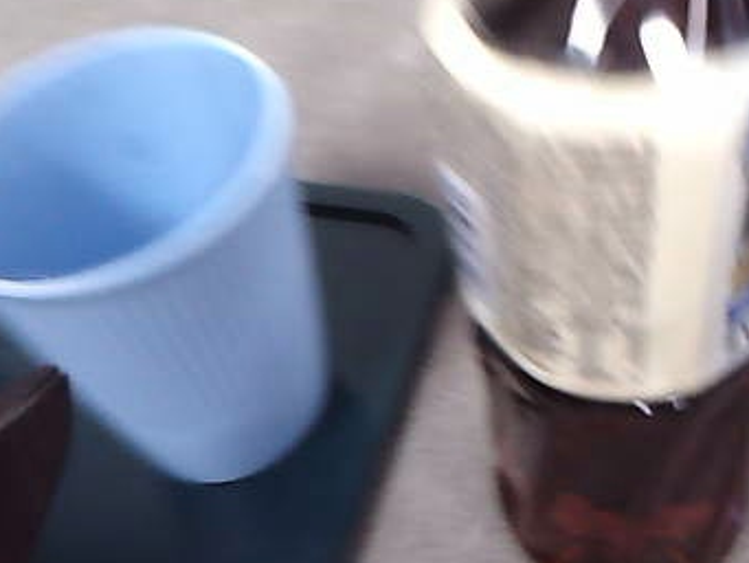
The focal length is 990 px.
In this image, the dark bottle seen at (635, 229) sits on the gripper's right.
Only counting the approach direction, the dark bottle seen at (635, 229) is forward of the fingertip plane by 1.5 in.
